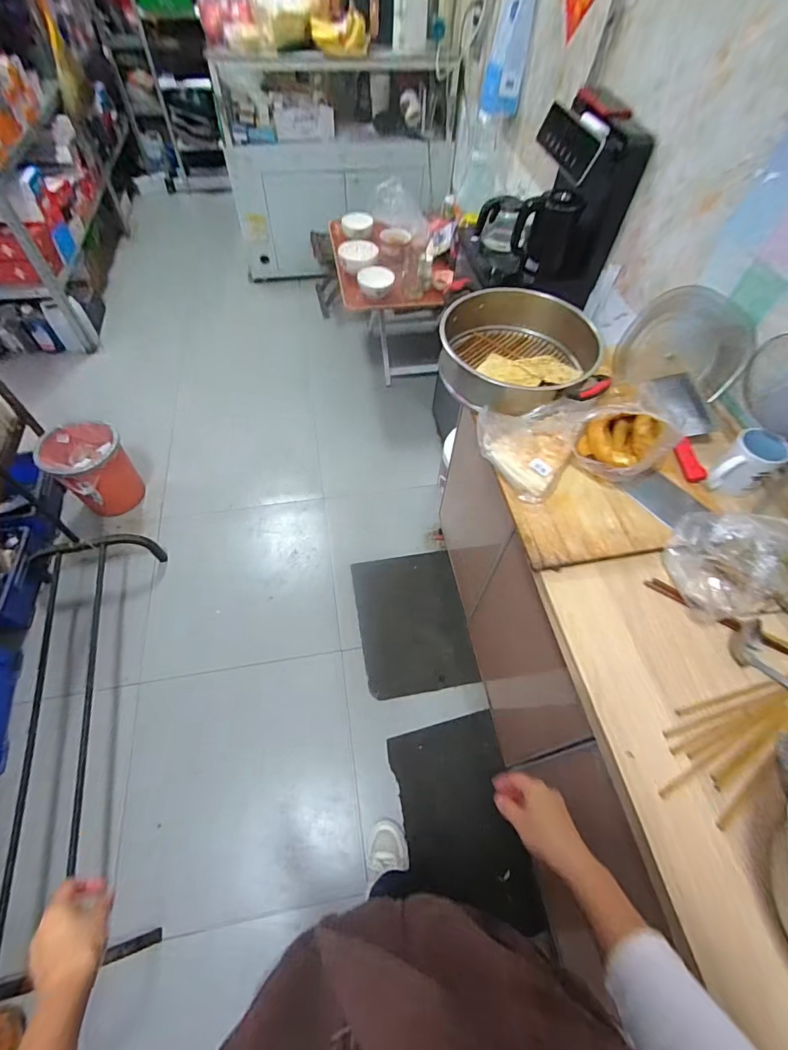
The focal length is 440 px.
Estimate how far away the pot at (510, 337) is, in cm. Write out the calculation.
Endpoints: (438, 353), (601, 353)
Actual span ≈ 33.1 cm
Span in the image = 601 - 438 = 163 px
Distance from the camera = focal length × actual span / span in the image = 440 × 33.1 / 163 = 89.3 cm
